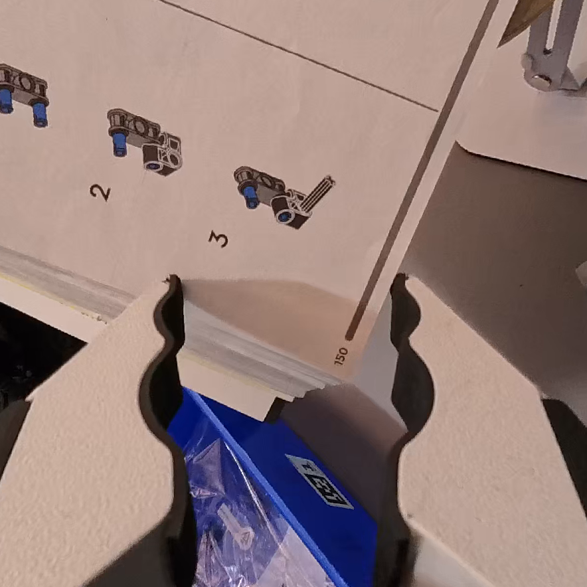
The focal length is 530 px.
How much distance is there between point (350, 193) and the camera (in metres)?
0.145

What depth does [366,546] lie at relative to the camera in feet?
0.805

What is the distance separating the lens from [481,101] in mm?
341

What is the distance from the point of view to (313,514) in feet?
0.757

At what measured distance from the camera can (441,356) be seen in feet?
0.329

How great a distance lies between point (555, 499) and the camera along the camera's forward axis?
72mm

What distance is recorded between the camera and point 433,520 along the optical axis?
0.225 ft

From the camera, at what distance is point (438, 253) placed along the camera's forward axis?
32.7cm

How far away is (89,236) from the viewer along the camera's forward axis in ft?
0.482
